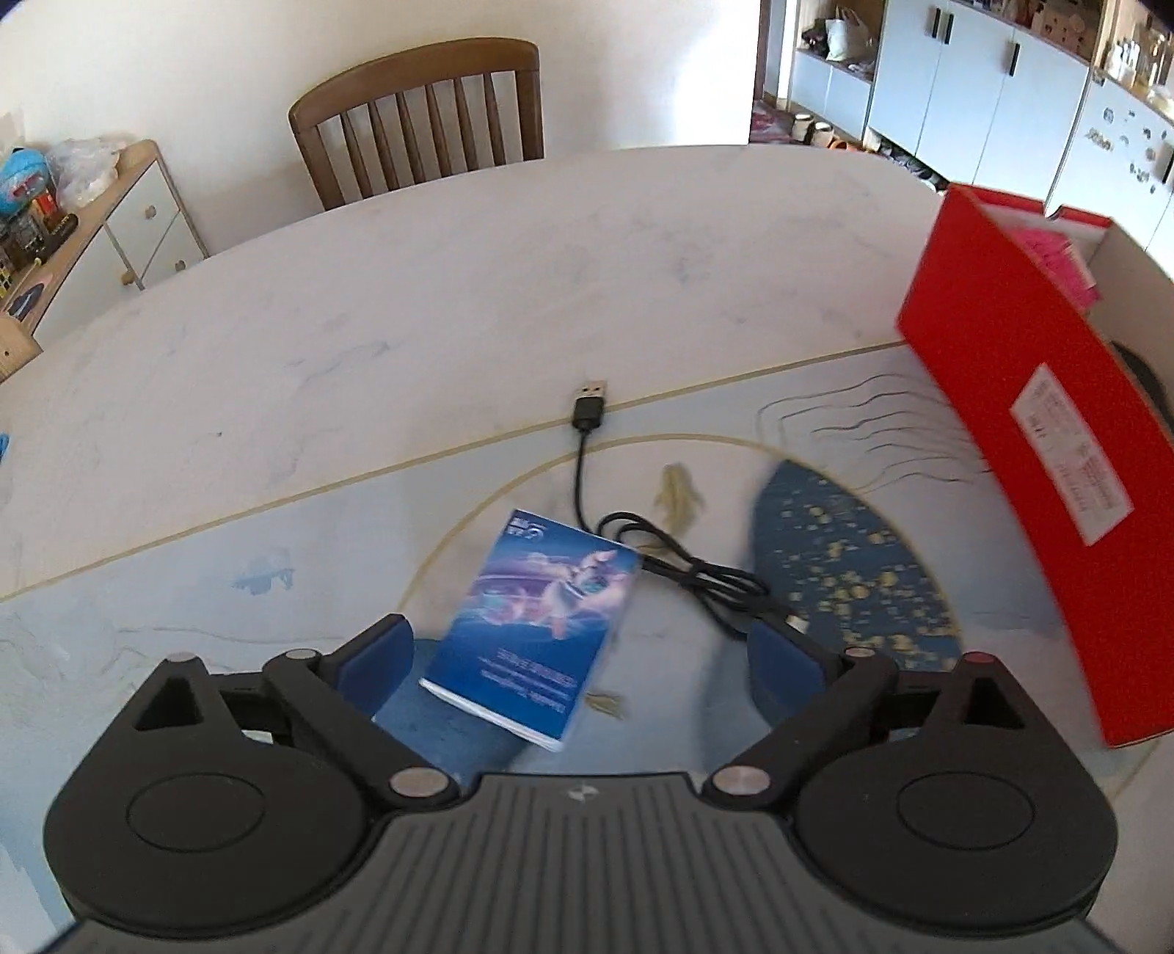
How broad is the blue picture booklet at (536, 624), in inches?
2.0 in
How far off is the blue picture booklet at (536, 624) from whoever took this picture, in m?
0.180 m
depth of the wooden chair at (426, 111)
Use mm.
814 mm
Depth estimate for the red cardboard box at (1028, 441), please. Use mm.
202 mm
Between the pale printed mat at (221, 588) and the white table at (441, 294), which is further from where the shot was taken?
The white table
